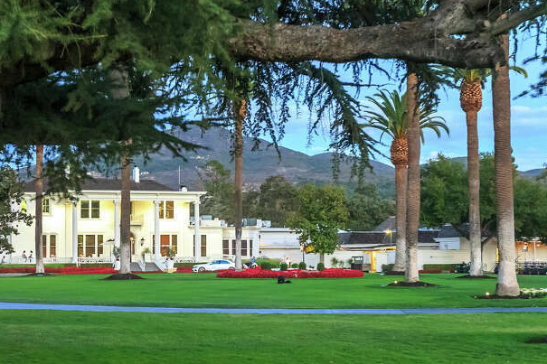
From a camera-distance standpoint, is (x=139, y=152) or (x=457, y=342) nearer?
(x=139, y=152)

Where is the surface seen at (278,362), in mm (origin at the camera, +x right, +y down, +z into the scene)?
(81, 2832, 12631)

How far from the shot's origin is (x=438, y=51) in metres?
5.76

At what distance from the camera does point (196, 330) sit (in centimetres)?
1788

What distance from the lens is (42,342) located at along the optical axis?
1493cm

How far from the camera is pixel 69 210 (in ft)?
230

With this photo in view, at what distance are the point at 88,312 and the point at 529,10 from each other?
763 inches

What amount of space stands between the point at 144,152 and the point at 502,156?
2545 centimetres

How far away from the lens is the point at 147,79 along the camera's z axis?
6862mm

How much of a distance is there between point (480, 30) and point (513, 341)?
11118 millimetres

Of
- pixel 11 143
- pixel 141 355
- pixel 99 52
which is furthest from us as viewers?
pixel 141 355

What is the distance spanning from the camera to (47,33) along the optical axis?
173 inches

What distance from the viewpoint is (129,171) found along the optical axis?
58.0 m

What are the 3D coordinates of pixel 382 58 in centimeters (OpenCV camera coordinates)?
(79, -90, 615)

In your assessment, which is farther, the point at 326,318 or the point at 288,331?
the point at 326,318

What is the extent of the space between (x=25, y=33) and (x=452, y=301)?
2593 cm

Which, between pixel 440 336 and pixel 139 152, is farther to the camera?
pixel 440 336

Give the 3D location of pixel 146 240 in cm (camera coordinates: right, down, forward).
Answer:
(-1159, 533, 7262)

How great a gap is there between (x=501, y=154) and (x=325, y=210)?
86.3 ft

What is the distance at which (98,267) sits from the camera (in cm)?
6042

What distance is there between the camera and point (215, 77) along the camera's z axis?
191 inches

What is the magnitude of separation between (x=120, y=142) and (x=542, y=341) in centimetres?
1112

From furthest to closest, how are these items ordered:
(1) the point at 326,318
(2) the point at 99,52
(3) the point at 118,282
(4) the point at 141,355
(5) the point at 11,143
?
(3) the point at 118,282 > (1) the point at 326,318 > (4) the point at 141,355 > (5) the point at 11,143 > (2) the point at 99,52
